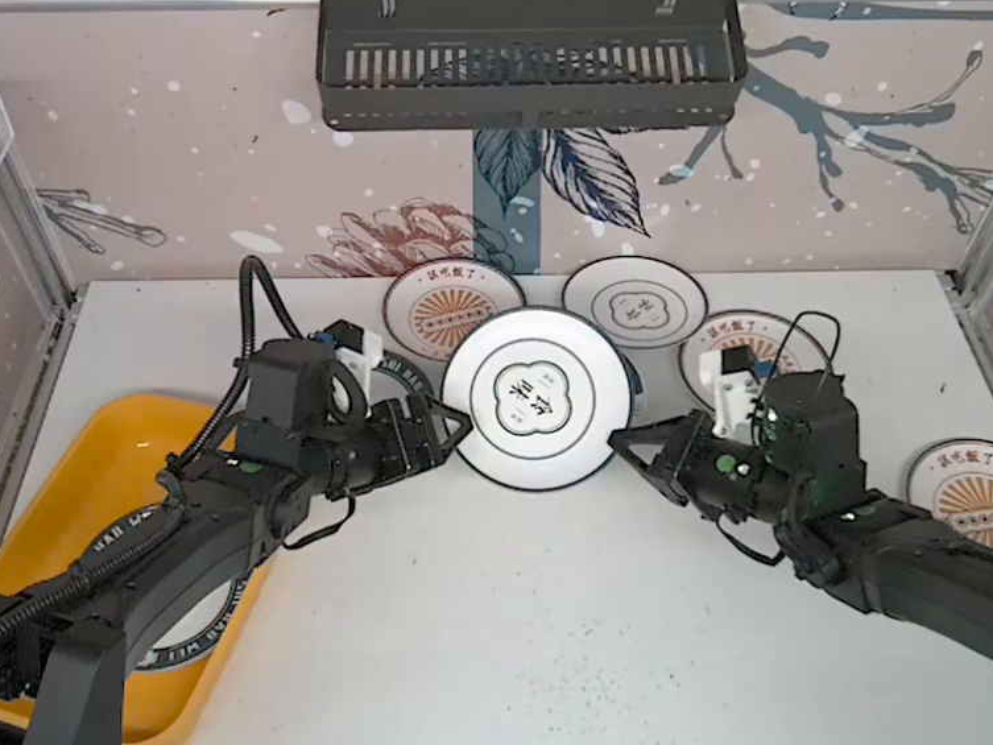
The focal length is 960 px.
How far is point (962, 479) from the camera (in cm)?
103.0
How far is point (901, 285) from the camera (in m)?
1.219
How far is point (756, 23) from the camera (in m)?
1.004
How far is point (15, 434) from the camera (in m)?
1.150
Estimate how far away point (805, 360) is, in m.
1.146
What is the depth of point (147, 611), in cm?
52.7
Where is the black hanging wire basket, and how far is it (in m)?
(451, 66), 1.068 m
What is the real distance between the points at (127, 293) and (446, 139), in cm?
46.4
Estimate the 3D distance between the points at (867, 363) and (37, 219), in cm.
101.8
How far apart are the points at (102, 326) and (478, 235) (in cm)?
48.3
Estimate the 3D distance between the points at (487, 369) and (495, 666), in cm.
28.1
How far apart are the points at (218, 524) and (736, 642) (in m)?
0.545
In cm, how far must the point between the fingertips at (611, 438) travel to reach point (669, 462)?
10.7
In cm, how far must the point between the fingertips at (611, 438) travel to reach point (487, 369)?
13.3
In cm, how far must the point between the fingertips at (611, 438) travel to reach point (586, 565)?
17.3
